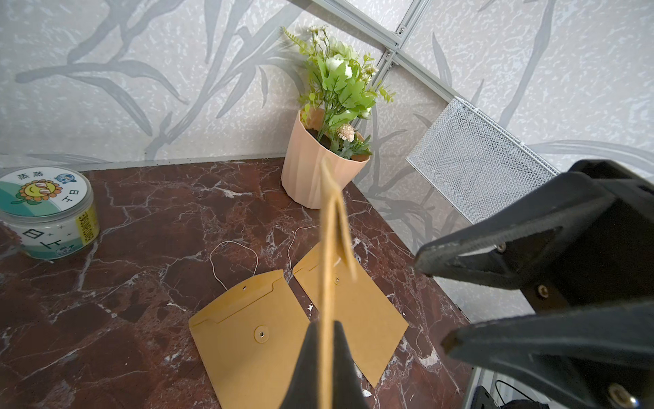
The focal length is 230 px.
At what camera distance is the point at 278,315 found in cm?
40.2

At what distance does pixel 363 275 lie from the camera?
55.7 cm

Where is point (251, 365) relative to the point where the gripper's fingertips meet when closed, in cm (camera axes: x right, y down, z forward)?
(-11.0, 17.3, 24.2)

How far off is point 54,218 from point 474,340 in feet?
1.390

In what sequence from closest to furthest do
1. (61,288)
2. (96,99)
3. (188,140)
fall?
1. (61,288)
2. (96,99)
3. (188,140)

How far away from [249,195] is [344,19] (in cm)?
43.8

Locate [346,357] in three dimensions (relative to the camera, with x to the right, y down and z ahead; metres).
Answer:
(0.007, 0.046, 0.072)

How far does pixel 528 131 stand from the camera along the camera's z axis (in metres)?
0.548

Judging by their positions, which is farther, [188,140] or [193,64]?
[188,140]

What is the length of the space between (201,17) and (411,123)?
0.592 metres

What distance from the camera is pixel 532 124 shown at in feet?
1.775

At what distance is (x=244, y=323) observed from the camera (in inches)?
14.47

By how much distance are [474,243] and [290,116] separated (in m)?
0.648

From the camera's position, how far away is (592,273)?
0.356 feet

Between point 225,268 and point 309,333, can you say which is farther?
point 225,268

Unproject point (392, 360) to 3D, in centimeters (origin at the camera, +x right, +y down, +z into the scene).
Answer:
(13.2, 28.8, 45.0)

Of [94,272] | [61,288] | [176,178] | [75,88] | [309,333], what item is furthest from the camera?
[176,178]

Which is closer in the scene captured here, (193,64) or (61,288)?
(61,288)

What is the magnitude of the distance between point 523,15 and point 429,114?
0.264 m

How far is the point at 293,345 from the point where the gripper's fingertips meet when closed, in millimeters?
339

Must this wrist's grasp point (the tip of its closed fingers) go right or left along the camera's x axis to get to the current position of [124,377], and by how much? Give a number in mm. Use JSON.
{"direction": "left", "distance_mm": 240}

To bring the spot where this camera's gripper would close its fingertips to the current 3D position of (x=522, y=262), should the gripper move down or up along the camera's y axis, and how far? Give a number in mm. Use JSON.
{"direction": "up", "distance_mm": 21}

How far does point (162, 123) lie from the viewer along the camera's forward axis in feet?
1.544

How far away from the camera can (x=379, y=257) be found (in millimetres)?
630

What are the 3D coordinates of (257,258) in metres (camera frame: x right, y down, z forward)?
(-0.136, 0.102, 0.454)

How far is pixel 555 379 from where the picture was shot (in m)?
0.089

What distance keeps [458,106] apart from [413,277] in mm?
432
